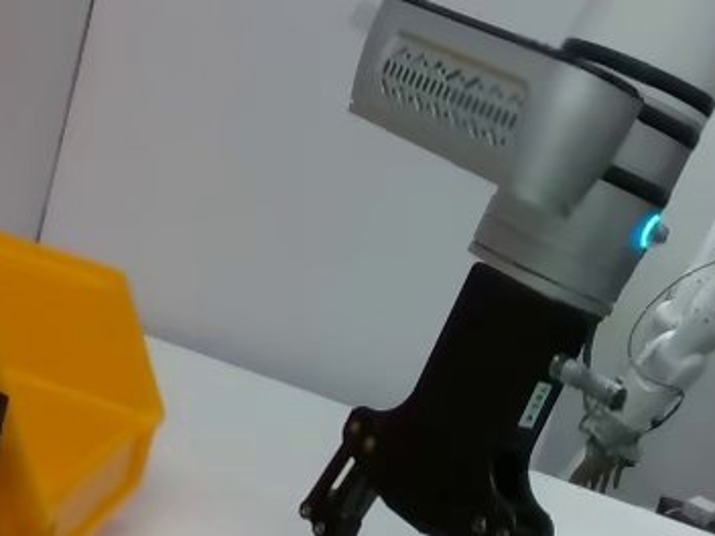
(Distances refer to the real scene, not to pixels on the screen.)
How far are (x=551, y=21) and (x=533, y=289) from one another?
46.9 centimetres

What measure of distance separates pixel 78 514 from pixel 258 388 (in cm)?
35.6

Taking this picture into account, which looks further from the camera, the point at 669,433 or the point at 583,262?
the point at 669,433

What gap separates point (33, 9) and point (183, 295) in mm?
232

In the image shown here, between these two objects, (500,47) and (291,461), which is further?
(291,461)

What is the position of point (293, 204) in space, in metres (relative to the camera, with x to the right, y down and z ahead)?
(-0.046, -0.047, 0.899)

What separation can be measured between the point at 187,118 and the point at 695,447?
6.141ft

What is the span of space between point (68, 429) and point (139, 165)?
38.4cm

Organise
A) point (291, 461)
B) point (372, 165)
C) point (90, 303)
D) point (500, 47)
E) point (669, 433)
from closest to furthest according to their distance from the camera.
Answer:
point (500, 47) → point (90, 303) → point (291, 461) → point (372, 165) → point (669, 433)

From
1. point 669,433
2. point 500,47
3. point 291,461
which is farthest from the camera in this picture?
point 669,433

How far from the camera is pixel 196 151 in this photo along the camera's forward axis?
906 mm

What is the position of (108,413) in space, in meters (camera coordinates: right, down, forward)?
(-0.114, 0.066, 0.566)

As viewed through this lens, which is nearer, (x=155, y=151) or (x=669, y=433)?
(x=155, y=151)

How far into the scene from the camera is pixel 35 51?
2.778 feet

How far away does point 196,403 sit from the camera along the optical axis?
0.789 metres

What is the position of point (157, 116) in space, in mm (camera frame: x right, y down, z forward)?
(-146, -110, 907)

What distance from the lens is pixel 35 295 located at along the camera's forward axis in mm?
569

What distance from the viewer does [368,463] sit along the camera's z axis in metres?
0.454

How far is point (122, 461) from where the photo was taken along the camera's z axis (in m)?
0.547

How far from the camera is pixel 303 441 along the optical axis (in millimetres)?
775

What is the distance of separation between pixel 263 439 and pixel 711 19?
1.420 ft

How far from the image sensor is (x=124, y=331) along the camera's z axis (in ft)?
1.851

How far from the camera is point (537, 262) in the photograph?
413mm
